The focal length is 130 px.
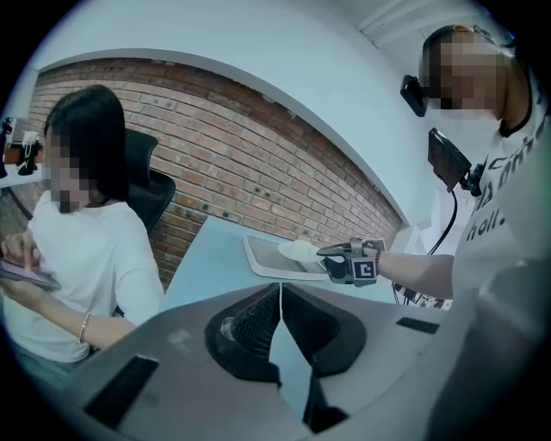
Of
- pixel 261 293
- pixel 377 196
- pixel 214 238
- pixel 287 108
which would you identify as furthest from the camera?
pixel 377 196

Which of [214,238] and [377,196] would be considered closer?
[214,238]

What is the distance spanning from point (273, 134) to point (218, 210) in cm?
49.4

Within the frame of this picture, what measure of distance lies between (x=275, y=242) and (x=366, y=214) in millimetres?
945

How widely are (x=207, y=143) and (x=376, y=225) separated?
1.56m

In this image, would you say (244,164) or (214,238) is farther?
(244,164)

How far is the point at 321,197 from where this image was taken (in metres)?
0.83

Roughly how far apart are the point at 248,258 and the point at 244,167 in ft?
1.51

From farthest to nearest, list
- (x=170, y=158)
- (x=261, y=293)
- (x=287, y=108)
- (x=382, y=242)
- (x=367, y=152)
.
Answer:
(x=367, y=152) > (x=287, y=108) > (x=170, y=158) > (x=382, y=242) > (x=261, y=293)

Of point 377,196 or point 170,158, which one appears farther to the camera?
point 377,196

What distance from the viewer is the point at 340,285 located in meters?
0.47

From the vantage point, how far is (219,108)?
0.49 meters

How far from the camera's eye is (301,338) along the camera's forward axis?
7.6cm

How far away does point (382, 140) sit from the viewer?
0.73 metres

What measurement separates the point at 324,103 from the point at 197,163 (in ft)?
2.31

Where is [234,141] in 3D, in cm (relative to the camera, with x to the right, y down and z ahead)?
(-21.3, -39.0, 56.9)

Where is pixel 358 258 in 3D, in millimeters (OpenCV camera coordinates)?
(194, 92, 277)

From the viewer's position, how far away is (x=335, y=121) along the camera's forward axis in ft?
1.86

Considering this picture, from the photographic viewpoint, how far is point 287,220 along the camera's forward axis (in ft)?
2.58

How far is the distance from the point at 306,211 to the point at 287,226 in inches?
5.92

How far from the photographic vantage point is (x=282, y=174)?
0.70 meters

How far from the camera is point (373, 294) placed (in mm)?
486

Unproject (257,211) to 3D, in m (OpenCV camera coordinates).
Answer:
(-0.109, -0.049, 0.709)
